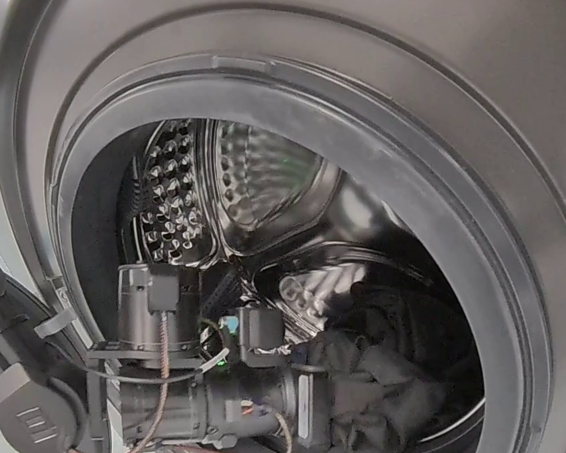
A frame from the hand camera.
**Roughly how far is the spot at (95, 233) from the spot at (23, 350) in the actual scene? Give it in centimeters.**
roughly 10.2 cm

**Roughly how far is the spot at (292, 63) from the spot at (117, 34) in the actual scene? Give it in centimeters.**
roughly 7.8 cm

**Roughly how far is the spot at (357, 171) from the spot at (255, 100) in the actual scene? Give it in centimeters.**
roughly 3.8 cm

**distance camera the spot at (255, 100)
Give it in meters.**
roughly 0.113 m

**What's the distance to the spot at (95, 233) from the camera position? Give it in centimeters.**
roughly 23.8 cm

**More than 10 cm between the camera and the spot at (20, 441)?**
yes

